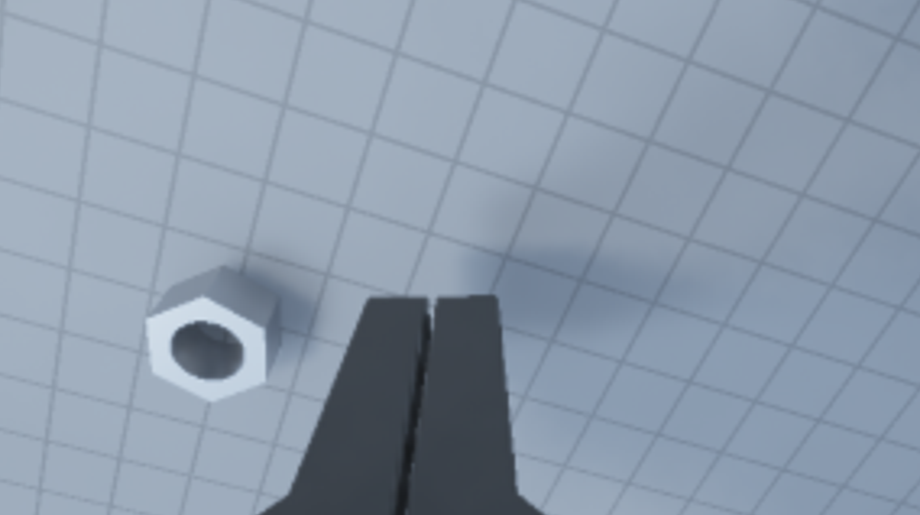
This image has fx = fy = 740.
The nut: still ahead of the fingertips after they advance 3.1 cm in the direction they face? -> Nope.
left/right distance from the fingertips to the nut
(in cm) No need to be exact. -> Left: 4 cm.
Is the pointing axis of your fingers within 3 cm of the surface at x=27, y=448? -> Nope.
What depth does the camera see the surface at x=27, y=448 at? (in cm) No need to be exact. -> 12 cm.
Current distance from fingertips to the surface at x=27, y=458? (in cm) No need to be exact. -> 8 cm.
